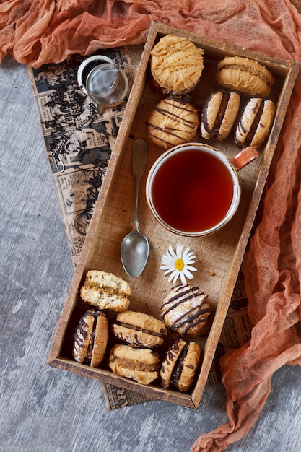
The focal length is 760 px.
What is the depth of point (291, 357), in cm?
77.8
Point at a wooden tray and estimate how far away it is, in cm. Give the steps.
Position in the image: (206, 248)
Edges: (116, 384), (226, 46)
Apparent size = sqrt((226 - 116)**2 + (384 - 46)**2) = 355 px
Actual size ~ 36.1 cm
Distance from the camera = focal length * actual size / apparent size = 760 * 36.1 / 355 = 77.3 cm
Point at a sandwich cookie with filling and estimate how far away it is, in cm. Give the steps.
Position in the image: (91, 338)
Edges: (87, 362), (94, 312)
Apparent size = sqrt((94 - 87)**2 + (362 - 312)**2) = 50 px
Actual size ~ 4.9 cm
Distance from the camera = focal length * actual size / apparent size = 760 * 4.9 / 50 = 74.5 cm
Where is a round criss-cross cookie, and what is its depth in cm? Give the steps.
Position in the image: (176, 64)
Edges: (173, 35), (179, 94)
Apparent size = sqrt((179 - 173)**2 + (94 - 35)**2) = 59 px
Actual size ~ 5.9 cm
Distance from the camera = focal length * actual size / apparent size = 760 * 5.9 / 59 = 76.0 cm
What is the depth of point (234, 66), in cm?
74.8
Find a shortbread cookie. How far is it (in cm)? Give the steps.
Position in the image: (105, 291)
Edges: (84, 282), (129, 301)
Apparent size = sqrt((129 - 84)**2 + (301 - 282)**2) = 49 px
Actual size ~ 4.7 cm
Distance from the camera = focal length * actual size / apparent size = 760 * 4.7 / 49 = 72.9 cm
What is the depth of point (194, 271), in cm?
77.9
